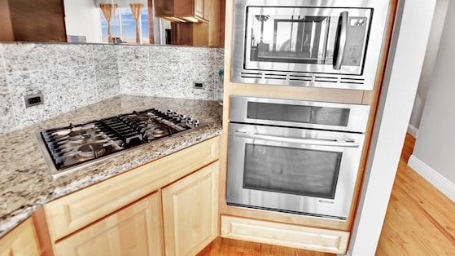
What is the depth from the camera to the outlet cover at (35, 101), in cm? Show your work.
Edge pixels: (24, 101), (43, 97)
Actual size across the view ≈ 10.6 cm
Size in the image = √((43 − 24)² + (101 − 97)²) = 19 px
Focal length ≈ 220 px
Distance from the camera = focal length × actual size ÷ size in the image = 220 × 10.6 ÷ 19 = 122.7 cm
